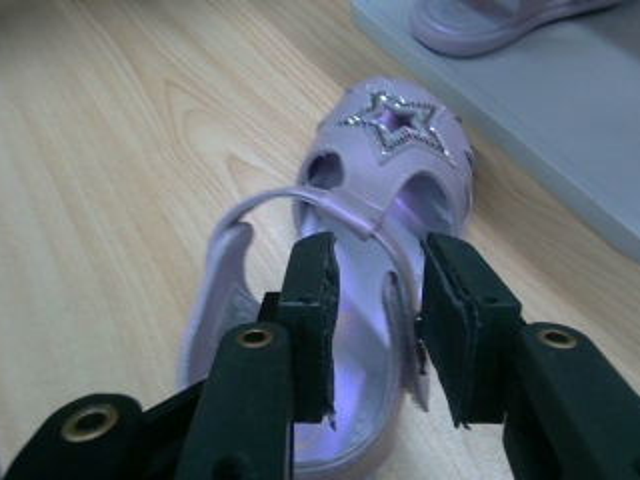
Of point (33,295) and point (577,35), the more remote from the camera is point (577,35).
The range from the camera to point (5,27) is 28.5 cm.
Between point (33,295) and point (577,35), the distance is 30.9 cm.
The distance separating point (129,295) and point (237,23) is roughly 18.9 cm.
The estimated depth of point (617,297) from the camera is 16.8 cm.
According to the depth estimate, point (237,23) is 27.8 cm from the camera.
